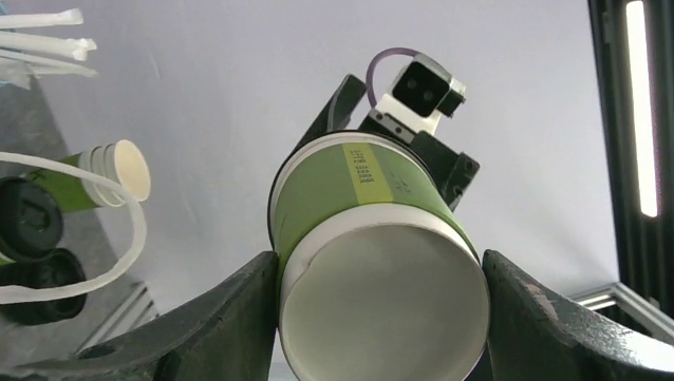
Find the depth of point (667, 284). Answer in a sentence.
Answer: Point (667, 284) is at a depth of 2.405 m.
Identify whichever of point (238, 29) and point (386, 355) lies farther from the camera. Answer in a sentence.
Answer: Of point (238, 29) and point (386, 355), the more distant from the viewpoint is point (238, 29).
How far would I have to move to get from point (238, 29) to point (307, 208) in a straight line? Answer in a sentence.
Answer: The distance separating point (238, 29) and point (307, 208) is roughly 0.711 m.
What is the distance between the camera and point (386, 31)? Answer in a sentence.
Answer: In this image, the depth of point (386, 31) is roughly 0.789 m.
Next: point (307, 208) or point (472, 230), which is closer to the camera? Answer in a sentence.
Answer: Of point (307, 208) and point (472, 230), the camera is closer to point (307, 208).
